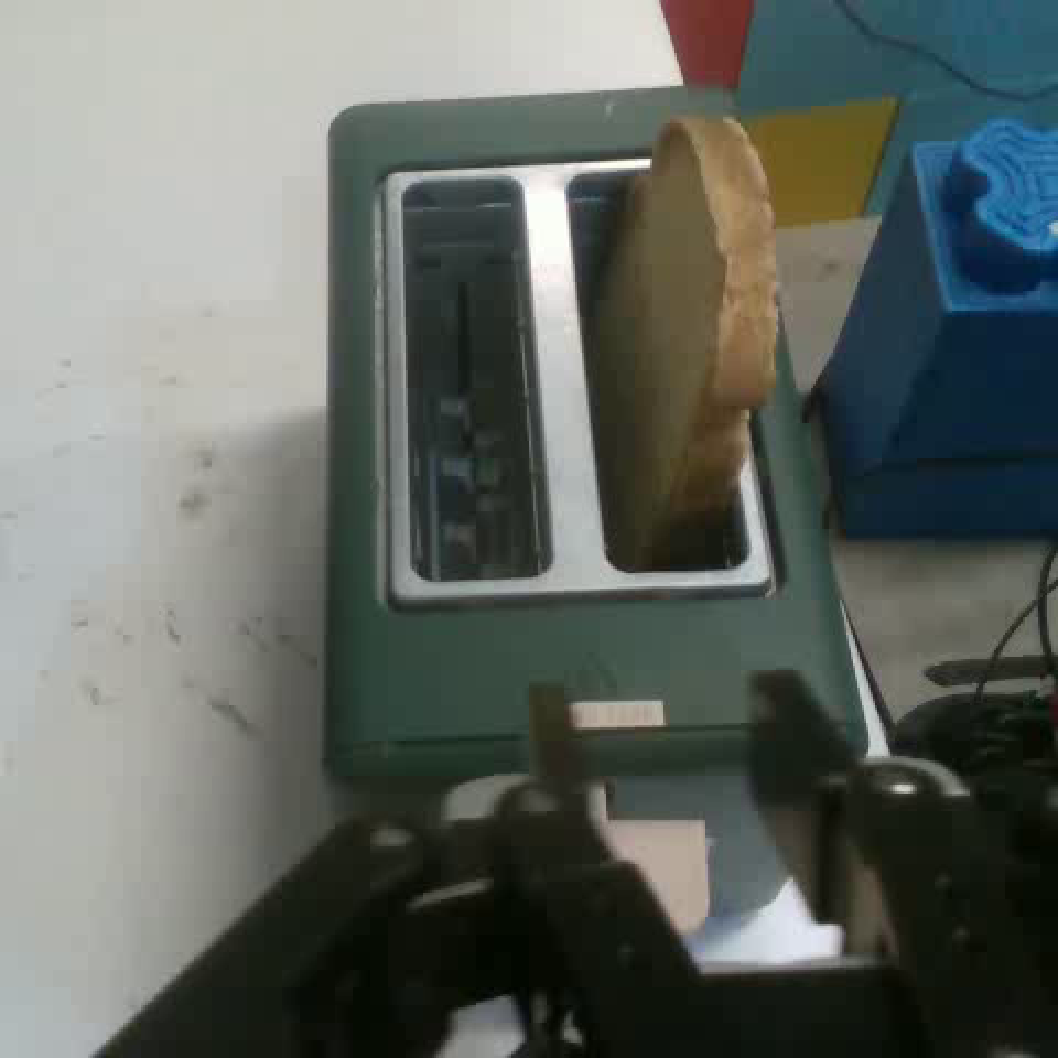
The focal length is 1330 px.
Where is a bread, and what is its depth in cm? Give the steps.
Location: (688, 333)
Opposite edges: (678, 524), (696, 115)
Size in the image = sqrt((696 - 678)**2 + (524 - 115)**2) = 409 px
Real size ~ 10.3 cm
Depth = focal length * real size / size in the image = 1330 * 10.3 / 409 = 33.5 cm
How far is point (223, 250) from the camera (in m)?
0.579
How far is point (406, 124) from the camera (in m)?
0.397
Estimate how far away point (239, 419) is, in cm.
53.6
